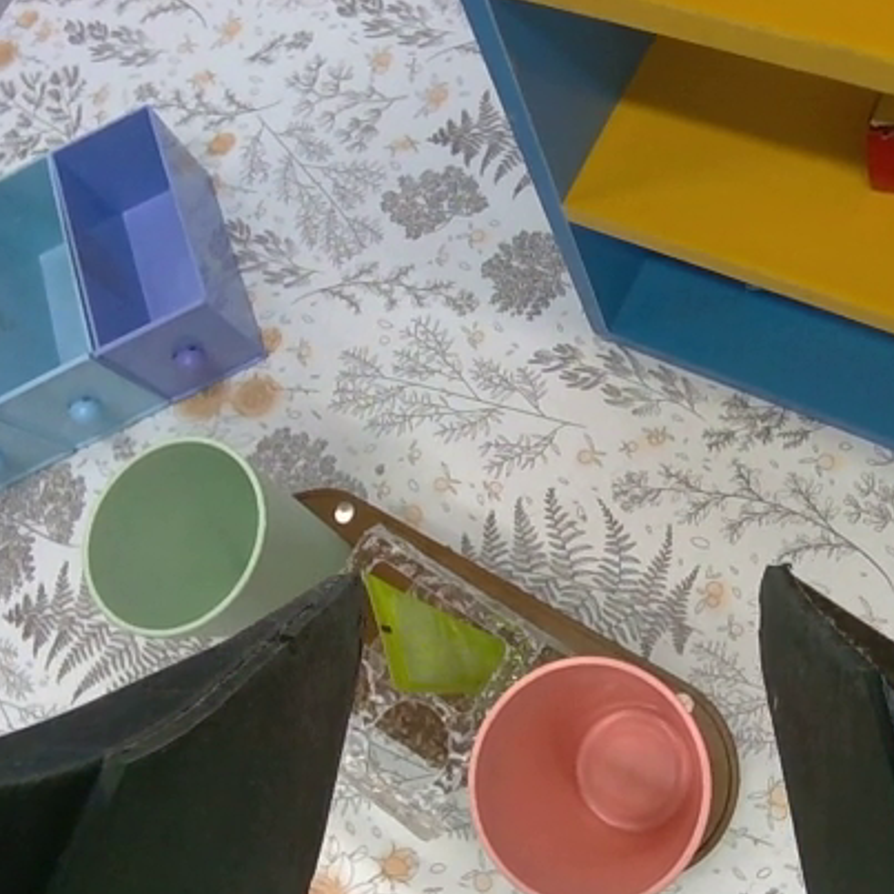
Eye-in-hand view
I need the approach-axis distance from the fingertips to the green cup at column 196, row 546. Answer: 0.175 m
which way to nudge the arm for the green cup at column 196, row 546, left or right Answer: left
